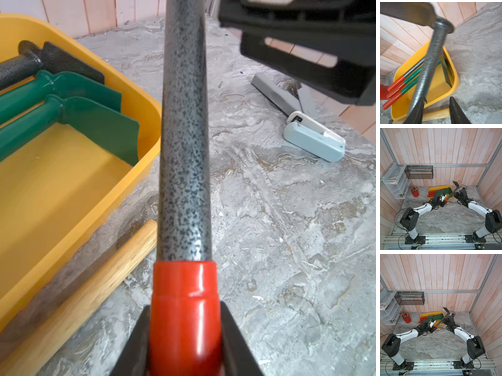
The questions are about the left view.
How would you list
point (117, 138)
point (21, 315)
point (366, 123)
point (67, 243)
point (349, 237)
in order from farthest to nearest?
point (366, 123), point (349, 237), point (117, 138), point (21, 315), point (67, 243)

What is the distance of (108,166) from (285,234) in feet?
0.796

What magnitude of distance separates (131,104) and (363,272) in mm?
356

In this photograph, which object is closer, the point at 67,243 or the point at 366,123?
the point at 67,243

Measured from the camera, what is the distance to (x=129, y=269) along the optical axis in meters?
0.199

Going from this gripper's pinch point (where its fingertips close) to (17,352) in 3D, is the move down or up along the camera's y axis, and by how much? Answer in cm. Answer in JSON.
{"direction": "down", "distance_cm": 6.3}

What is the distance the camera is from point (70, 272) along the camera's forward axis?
0.654 ft

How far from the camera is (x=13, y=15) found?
0.236 metres

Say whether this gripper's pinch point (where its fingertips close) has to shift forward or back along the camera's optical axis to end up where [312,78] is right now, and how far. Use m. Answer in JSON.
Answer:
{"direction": "forward", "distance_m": 0.028}

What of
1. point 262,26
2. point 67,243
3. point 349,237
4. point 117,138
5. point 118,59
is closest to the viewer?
point 262,26

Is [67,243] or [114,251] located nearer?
[67,243]

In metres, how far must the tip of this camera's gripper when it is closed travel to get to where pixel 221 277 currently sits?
0.148

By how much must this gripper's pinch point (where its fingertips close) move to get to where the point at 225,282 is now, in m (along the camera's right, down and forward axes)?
(0.042, 0.046, 0.137)

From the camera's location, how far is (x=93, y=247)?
215 mm

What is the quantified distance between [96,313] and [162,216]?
6.61 inches

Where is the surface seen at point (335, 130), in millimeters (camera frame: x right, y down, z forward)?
(291, -106, 423)

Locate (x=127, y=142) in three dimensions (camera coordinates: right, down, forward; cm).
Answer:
(-6.8, -4.7, 23.3)

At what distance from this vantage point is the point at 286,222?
29.1cm

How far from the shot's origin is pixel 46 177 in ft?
0.759

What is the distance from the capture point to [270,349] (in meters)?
0.211

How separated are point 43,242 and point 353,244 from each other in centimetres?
38.8

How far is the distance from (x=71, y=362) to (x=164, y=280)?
173mm

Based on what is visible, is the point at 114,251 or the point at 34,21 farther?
the point at 34,21

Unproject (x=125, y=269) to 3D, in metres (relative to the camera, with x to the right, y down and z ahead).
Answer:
(-0.059, 0.072, 0.197)

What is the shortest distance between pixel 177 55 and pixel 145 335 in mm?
106

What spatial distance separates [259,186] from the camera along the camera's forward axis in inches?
12.11

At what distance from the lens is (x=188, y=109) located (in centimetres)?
9.0
